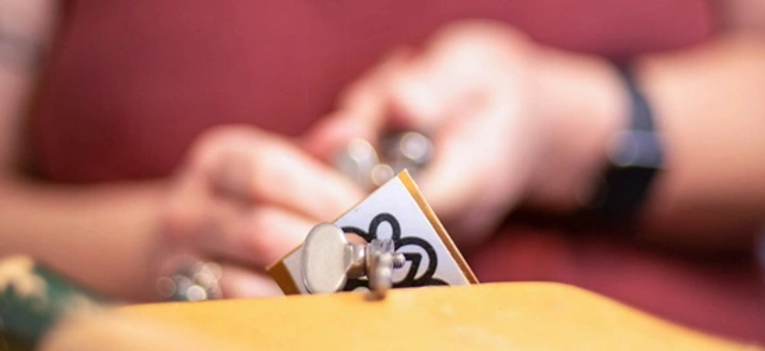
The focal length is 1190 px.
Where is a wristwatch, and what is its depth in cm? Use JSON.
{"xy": [629, 160], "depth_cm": 51.6}
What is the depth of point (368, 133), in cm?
49.3
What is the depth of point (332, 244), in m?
0.28
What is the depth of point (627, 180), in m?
0.52
